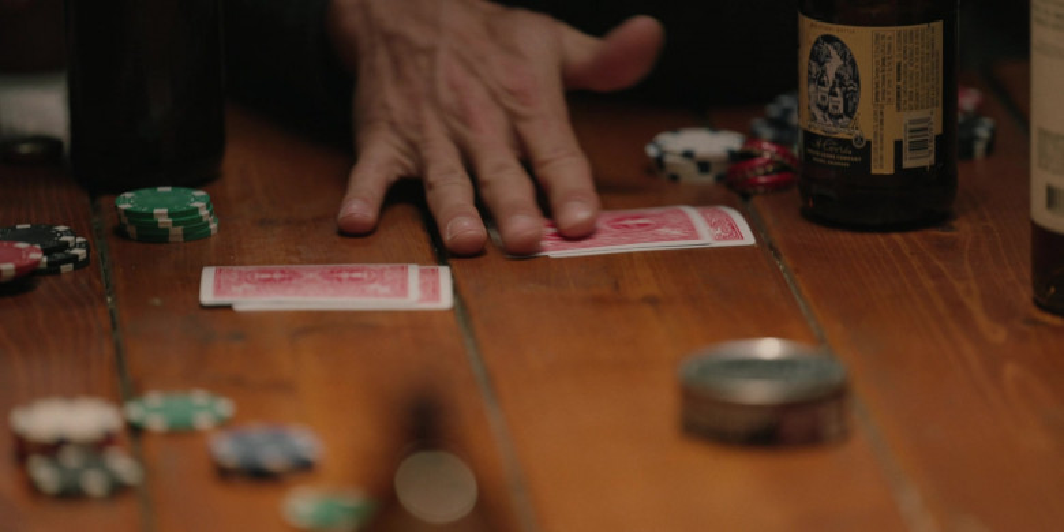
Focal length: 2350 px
Which lies at a shorter distance from the camera: the blue poker chip at (265, 449) or the playing card at (427, 296)? Answer: the blue poker chip
what's the real distance the green poker chip at (179, 411) to the spot at (1010, 270)
I need it in cm. Answer: roughly 36.9 cm
Could you estimate how far the green poker chip at (179, 411) is from the camera? I need it in cm. Answer: roughly 84.8 cm
Tell me the distance from the camera to the spot at (40, 356). I need it in cm. Answer: roughly 92.0 cm
Find the distance between the spot at (321, 55) and the camera. I need it in cm. Answer: roughly 123.7 cm
Is the spot at (787, 242) nearer to the point the photo was taken from than the metal tin lid? (yes/no) Answer: no
